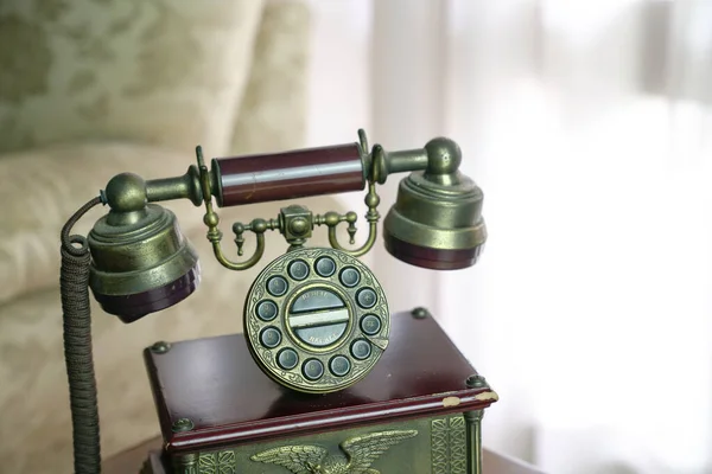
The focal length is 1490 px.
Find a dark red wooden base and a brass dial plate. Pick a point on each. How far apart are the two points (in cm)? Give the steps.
Dark red wooden base: at (292, 415), depth ≈ 84.0 cm
Brass dial plate: at (316, 320), depth ≈ 86.0 cm
Gap across the image ≈ 5.4 cm
Depth gap = 86.0 − 84.0 = 2.0 cm
Distance = √(gap across the image² + depth gap²) = √(5.4² + 2.0²) = 5.8 cm
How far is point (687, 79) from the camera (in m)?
1.043
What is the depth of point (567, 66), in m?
1.139
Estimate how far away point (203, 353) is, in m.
0.923
